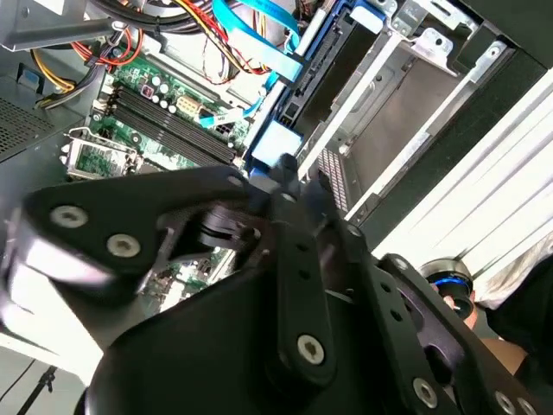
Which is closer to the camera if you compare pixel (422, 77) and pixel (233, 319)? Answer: Pixel (233, 319)
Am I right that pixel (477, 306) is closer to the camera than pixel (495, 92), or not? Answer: No
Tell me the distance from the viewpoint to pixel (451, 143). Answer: About 17.9 centimetres
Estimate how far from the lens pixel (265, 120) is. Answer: About 20.7 centimetres
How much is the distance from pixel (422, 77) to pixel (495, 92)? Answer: About 10.8 centimetres
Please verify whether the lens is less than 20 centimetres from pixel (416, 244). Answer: No
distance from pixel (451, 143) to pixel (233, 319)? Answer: About 15.7 centimetres
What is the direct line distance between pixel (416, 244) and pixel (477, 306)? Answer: About 46.4 centimetres
